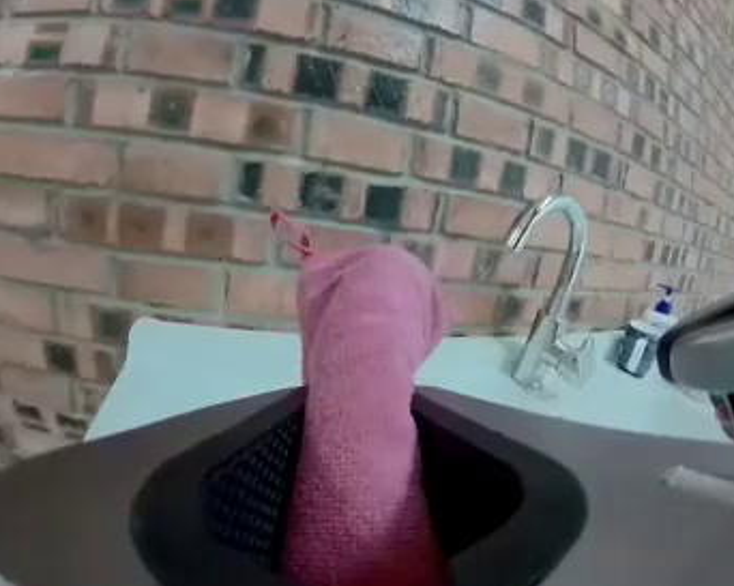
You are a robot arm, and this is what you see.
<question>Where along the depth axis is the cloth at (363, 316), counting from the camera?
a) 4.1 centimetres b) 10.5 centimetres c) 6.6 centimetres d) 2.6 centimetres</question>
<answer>b</answer>
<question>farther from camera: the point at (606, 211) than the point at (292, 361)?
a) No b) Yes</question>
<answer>b</answer>
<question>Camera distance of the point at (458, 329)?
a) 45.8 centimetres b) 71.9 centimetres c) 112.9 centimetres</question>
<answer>a</answer>
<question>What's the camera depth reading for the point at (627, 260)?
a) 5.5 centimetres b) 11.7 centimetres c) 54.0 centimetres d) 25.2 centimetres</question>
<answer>c</answer>
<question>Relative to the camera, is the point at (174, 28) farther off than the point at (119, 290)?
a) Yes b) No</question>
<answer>b</answer>
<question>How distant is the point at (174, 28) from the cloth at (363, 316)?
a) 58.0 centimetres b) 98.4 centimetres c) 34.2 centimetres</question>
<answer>c</answer>
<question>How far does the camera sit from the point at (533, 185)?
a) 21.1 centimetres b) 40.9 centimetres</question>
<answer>b</answer>
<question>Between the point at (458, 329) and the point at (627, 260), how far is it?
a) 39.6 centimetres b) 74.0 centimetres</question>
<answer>a</answer>
